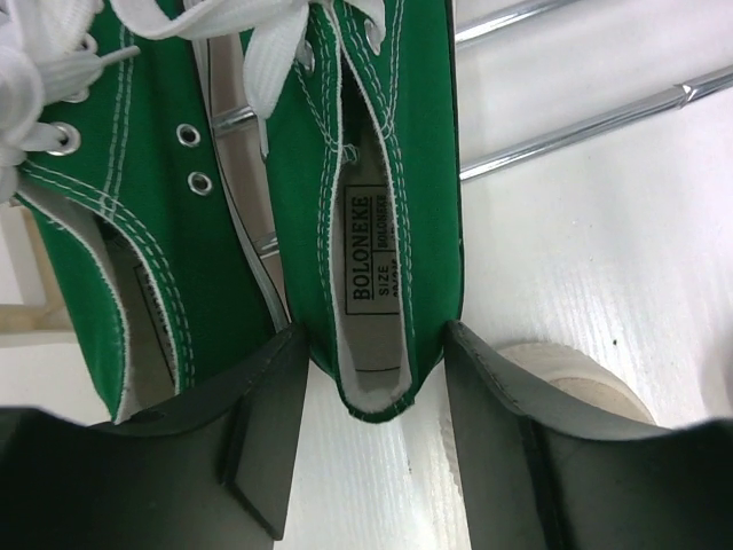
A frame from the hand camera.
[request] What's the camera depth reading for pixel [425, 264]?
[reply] About 13.6 cm.
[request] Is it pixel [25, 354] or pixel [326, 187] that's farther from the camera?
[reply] Pixel [25, 354].
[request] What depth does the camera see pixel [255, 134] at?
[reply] About 21.7 cm.
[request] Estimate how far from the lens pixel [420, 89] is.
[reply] About 14.0 cm.
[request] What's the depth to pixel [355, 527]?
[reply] About 20.3 cm.
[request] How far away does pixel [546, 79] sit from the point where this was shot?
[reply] About 21.6 cm.
